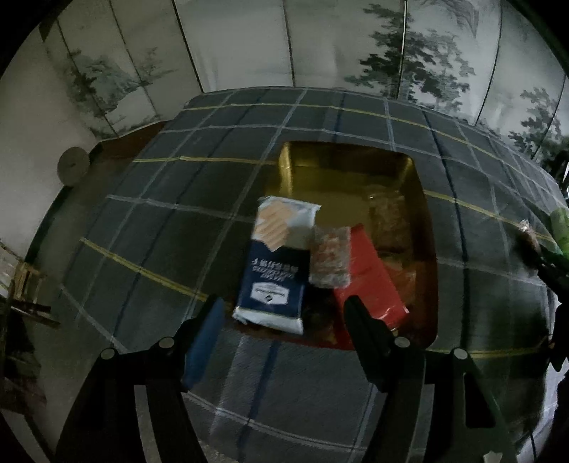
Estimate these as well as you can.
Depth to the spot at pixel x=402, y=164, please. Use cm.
25.2 cm.

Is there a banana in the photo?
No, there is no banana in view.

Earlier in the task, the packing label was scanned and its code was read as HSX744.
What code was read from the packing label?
The code read from the packing label was HSX744.

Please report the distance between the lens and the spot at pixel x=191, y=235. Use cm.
About 27.6 cm.

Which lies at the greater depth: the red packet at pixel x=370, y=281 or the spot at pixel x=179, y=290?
The spot at pixel x=179, y=290 is the more distant one.

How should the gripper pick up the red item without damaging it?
Grip it gently by its sides and lift it slowly so it isn't crushed or torn.

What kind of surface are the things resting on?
A dark striped cloth

